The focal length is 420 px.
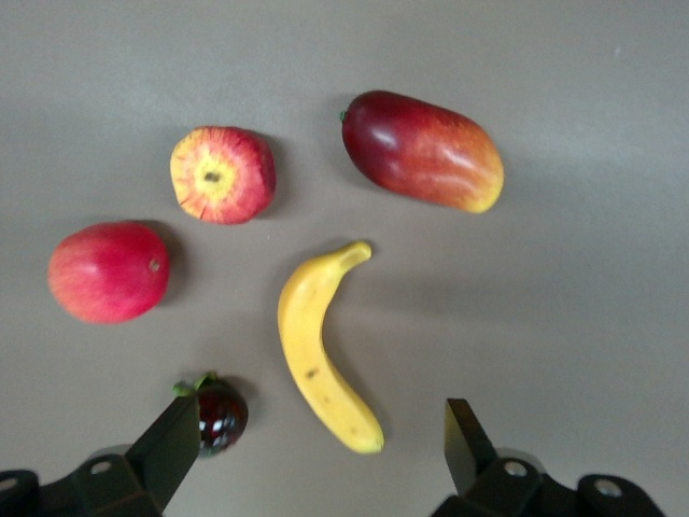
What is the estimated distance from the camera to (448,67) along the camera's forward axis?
0.305 meters

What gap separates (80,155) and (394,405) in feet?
1.108

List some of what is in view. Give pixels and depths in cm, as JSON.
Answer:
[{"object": "banana", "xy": [319, 350], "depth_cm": 33.3}, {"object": "whole plain red fruit", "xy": [109, 270], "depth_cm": 28.2}]

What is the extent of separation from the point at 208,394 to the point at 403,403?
0.173 meters

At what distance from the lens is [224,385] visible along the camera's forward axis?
37.4 centimetres

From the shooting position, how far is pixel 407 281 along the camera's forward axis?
0.352 meters

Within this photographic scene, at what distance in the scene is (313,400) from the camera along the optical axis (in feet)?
1.115

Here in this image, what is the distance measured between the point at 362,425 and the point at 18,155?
1.150 feet

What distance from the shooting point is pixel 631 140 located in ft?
1.046

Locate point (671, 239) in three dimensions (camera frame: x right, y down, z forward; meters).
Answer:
(0.266, -0.019, 0.340)

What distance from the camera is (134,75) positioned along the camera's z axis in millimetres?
307

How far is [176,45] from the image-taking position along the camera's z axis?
0.301 meters

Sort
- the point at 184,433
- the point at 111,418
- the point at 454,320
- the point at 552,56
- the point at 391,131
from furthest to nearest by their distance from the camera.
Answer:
the point at 111,418, the point at 454,320, the point at 552,56, the point at 391,131, the point at 184,433

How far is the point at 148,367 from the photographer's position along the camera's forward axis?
37.5cm

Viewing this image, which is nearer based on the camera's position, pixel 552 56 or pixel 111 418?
pixel 552 56

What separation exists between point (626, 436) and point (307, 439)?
30.3 cm

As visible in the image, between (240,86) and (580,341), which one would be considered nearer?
(240,86)

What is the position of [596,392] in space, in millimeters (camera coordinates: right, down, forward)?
(229, 119, 380)
